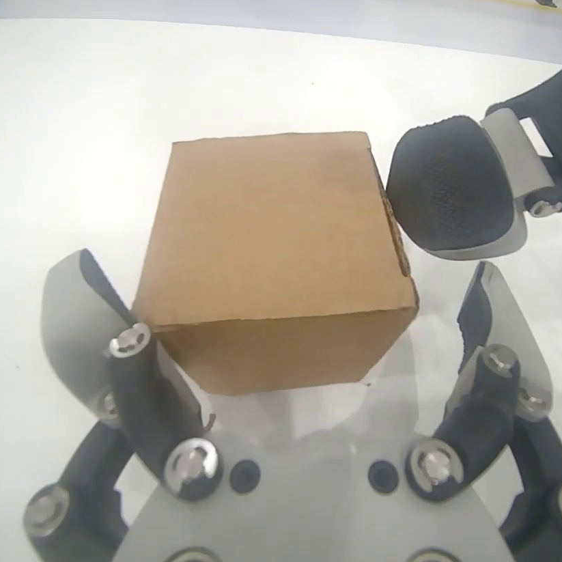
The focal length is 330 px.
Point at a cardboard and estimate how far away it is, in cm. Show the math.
Location: (275, 279)
Opposite edges: (141, 276), (400, 246)
Size in pixels = sqrt((400 - 141)**2 + (276 - 246)**2) = 261 px
Physical size ~ 8.0 cm
Distance from the camera = focal length * physical size / size in pixels = 330 * 8.0 / 261 = 10.1 cm
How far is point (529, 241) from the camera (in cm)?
22.0
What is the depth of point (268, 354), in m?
0.111
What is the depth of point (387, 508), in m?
0.054
